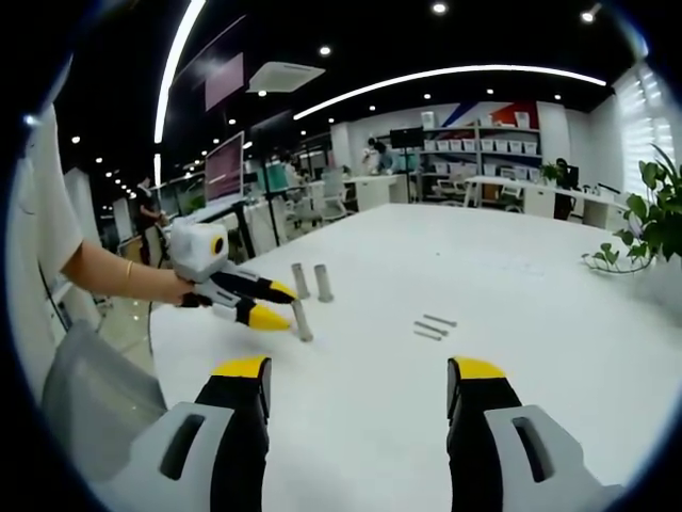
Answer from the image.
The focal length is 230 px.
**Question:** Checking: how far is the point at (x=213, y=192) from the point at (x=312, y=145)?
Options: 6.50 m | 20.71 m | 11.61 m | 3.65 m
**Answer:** 6.50 m

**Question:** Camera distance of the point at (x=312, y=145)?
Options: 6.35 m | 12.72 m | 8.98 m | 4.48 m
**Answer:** 6.35 m

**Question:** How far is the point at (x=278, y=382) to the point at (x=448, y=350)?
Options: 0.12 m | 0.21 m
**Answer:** 0.21 m

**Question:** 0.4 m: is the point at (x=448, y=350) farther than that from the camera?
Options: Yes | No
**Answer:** No

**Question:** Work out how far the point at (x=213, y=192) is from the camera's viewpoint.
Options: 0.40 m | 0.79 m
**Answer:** 0.79 m

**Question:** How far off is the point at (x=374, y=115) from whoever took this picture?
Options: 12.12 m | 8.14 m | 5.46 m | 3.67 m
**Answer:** 5.46 m

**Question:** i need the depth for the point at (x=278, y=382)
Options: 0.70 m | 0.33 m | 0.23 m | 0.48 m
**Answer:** 0.23 m

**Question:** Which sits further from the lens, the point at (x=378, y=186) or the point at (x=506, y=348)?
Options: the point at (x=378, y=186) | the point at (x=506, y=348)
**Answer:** the point at (x=378, y=186)

